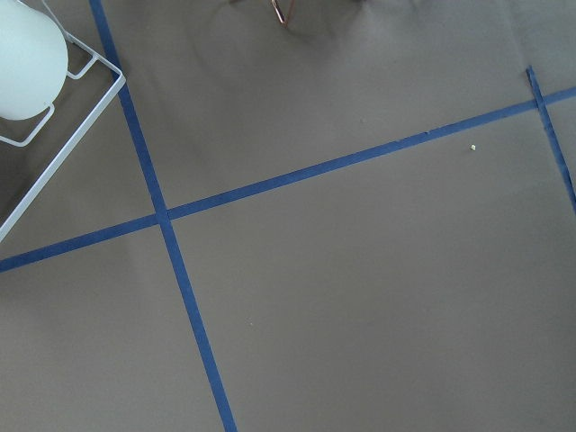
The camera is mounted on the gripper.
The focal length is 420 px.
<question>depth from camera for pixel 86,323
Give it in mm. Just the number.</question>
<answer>355</answer>
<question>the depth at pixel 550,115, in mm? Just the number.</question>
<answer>442</answer>
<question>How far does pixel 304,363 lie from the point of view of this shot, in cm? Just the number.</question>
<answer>38.2</answer>
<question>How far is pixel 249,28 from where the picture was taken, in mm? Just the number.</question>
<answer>397</answer>
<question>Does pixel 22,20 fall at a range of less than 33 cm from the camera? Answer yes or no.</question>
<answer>Yes.</answer>
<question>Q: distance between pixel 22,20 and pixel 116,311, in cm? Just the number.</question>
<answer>22.8</answer>
